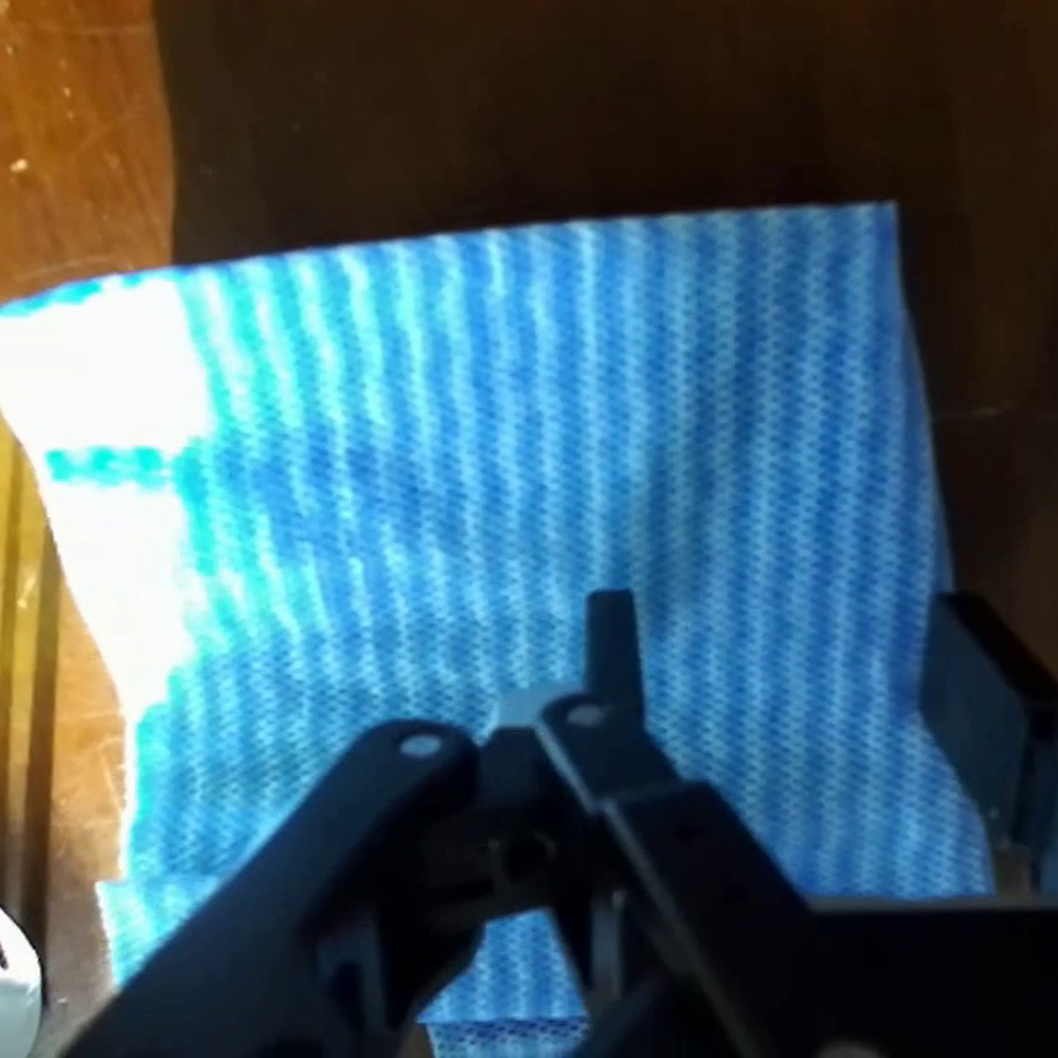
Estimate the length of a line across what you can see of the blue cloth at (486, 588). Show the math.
True span ≈ 13.7 cm
Edge pixels: (93, 633), (940, 537)
Span in pixels = √((940 − 93)² + (633 − 537)²) = 852 px
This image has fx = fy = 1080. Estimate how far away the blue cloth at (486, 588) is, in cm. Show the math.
Depth = focal length × true span ÷ span in pixels = 1080 × 13.7 ÷ 852 = 17.4 cm
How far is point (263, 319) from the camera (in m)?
0.16
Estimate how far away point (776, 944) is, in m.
0.08
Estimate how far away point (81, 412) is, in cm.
16.4
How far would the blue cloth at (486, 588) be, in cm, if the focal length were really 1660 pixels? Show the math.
Depth = focal length × true span ÷ span in pixels = 1660 × 13.7 ÷ 852 = 26.7 cm
